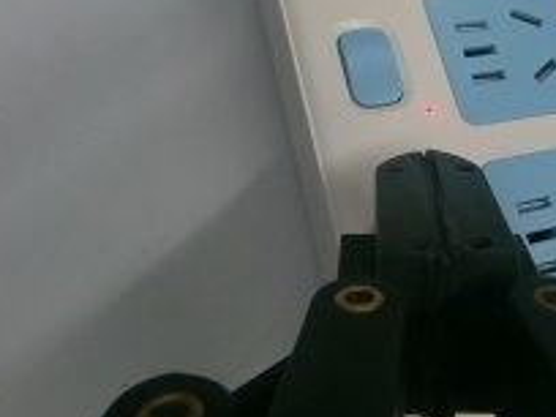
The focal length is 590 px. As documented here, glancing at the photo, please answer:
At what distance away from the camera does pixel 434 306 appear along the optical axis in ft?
0.257

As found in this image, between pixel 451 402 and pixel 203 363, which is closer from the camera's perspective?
pixel 451 402

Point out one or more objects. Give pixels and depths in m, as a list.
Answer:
- strip [448, 85]: 0.121 m

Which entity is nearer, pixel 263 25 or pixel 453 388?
pixel 453 388

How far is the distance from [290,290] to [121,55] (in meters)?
0.071

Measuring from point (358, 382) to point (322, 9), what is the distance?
9.0cm

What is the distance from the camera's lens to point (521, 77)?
0.400 feet

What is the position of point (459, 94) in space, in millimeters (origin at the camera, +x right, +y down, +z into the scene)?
(39, -24, 120)

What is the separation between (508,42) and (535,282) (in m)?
0.072

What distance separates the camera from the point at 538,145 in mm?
118

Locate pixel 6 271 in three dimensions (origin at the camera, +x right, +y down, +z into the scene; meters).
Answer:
(-0.056, 0.013, 0.135)

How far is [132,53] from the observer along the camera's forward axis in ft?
0.494

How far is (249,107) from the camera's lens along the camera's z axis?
5.85 inches

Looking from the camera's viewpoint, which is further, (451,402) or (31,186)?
(31,186)

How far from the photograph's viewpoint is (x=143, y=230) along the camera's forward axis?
139 millimetres

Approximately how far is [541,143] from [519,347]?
0.212 ft

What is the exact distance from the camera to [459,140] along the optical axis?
4.64 inches

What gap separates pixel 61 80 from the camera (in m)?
0.148
